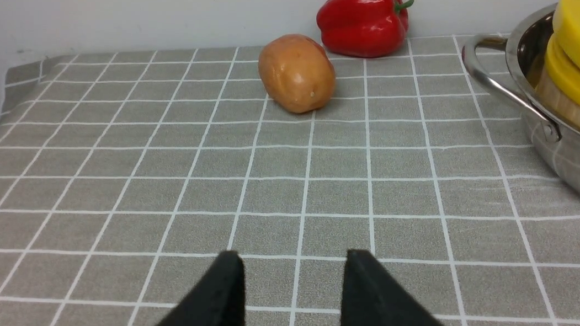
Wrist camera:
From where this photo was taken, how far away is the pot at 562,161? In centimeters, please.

Approximately 32.7 cm

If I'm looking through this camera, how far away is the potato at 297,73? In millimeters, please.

Approximately 411 mm

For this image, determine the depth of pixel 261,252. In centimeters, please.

Approximately 31.8 cm

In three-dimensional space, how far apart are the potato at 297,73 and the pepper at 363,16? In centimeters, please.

Approximately 11.8 cm

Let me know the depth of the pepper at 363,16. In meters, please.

Approximately 0.483 m

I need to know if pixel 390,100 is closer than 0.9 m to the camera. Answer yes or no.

Yes

